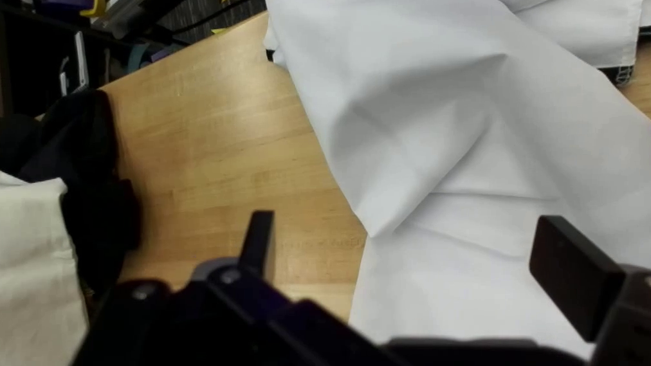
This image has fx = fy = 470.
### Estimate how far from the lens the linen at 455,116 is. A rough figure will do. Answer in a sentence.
It's about 31 centimetres away.

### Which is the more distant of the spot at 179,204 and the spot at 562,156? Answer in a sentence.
That would be the spot at 179,204.

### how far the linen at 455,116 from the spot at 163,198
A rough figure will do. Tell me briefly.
Best guess: 36 centimetres.

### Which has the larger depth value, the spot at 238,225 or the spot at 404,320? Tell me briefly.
The spot at 238,225, I'd say.

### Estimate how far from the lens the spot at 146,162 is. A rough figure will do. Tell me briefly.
55 centimetres.

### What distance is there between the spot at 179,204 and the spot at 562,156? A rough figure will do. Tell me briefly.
Roughly 39 centimetres.

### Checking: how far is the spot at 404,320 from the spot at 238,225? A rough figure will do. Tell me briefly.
Somewhere around 19 centimetres.

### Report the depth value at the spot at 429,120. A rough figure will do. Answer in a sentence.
I'd estimate 31 centimetres.

